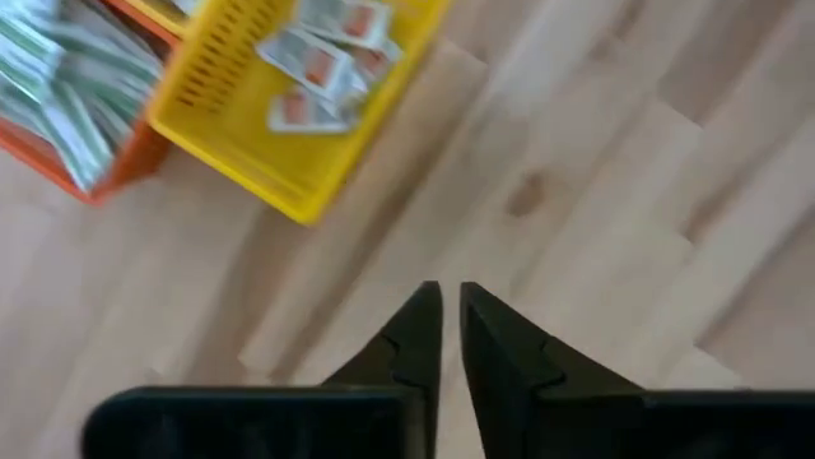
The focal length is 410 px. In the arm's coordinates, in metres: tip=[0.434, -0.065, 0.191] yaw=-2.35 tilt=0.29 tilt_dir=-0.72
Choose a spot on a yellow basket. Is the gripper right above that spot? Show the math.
Yellow basket: pixel (299, 96)
Going straight down, the gripper lands at: (431, 245)
Error right in the image ≈ -0.091 m
Error up in the image ≈ 0.103 m
Image right, in the arm's axes = (cos(yaw), sin(yaw)) = (cos(-2.35), sin(-2.35)) = (-0.703, -0.711)
Image up, in the arm's axes = (-sin(yaw), cos(yaw)) = (0.711, -0.703)
Move = error right × image right + error up × image up = -0.091 × (-0.703, -0.711) + 0.103 × (0.711, -0.703) = (0.137, -0.008) m
New position = tip + move = (0.434, -0.065) + (0.137, -0.008) = (0.571, -0.073) m
Distance to move = √(0.137² + (-0.008)²) = 0.137 m
Lined up (within 0.02 m)? 0.137 ≥ 0.02, so no
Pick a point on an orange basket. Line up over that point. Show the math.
Orange basket: pixel (64, 109)
Going straight down, the gripper lands at: (431, 245)
Error right in the image ≈ -0.225 m
Error up in the image ≈ 0.087 m
Image right, in the arm's axes = (cos(yaw), sin(yaw)) = (cos(-2.35), sin(-2.35)) = (-0.703, -0.711)
Image up, in the arm's axes = (-sin(yaw), cos(yaw)) = (0.711, -0.703)
Move = error right × image right + error up × image up = -0.225 × (-0.703, -0.711) + 0.087 × (0.711, -0.703) = (0.220, 0.099) m
New position = tip + move = (0.434, -0.065) + (0.220, 0.099) = (0.654, 0.034) m
Distance to move = √(0.220² + 0.099²) = 0.241 m
Lined up already (within 0.02 m)? 0.241 ≥ 0.02, so no
